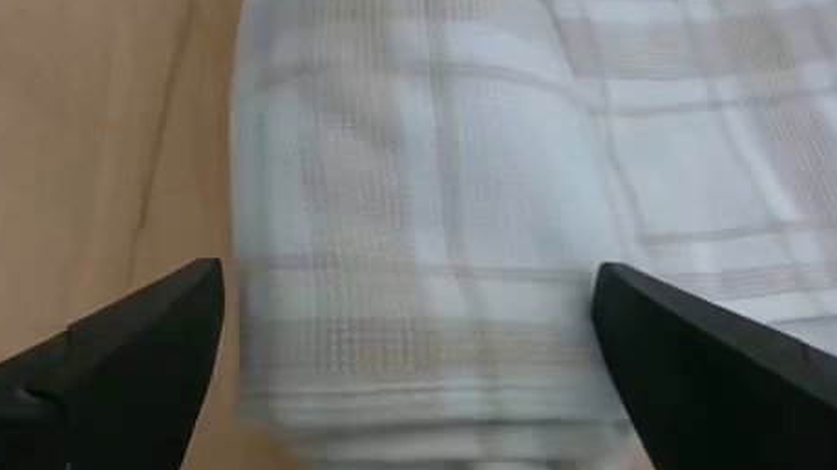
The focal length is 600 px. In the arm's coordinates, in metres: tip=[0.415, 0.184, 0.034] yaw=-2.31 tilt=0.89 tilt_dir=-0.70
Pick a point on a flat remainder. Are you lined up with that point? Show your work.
Flat remainder: at (722, 50)
Where the gripper would land if lowered straight down: (414, 281)
Gap right in the picture ≈ 0.100 m
Gap up in the picture ≈ 0.088 m
Picture right, in the arm's axes = (cos(yaw), sin(yaw)) = (cos(-2.31), sin(-2.31)) = (-0.674, -0.739)
Picture up, in the arm's axes = (-sin(yaw), cos(yaw)) = (0.739, -0.674)
Move = gap right × picture right + gap up × picture up = 0.100 × (-0.674, -0.739) + 0.088 × (0.739, -0.674) = (-0.002, -0.133) m
Target = tip + move = (0.415, 0.184) + (-0.002, -0.133) = (0.413, 0.051) m
Distance to move = √((-0.002)² + (-0.133)²) = 0.133 m
Lined up (within 0.02 m)? 0.133 ≥ 0.02, so no
